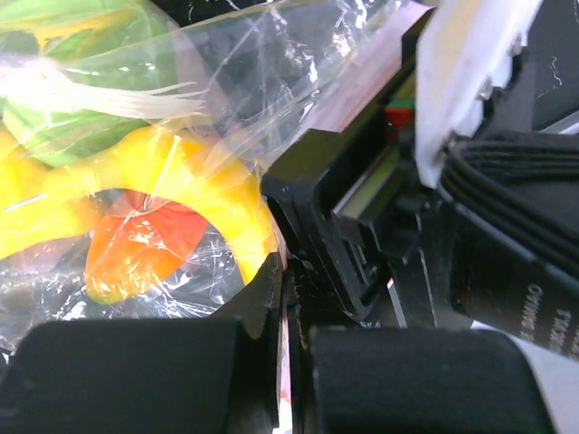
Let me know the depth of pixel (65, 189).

19.7 centimetres.

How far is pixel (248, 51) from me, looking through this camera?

23.8 centimetres.

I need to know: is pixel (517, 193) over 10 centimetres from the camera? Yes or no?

No.

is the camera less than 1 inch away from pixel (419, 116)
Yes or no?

No.

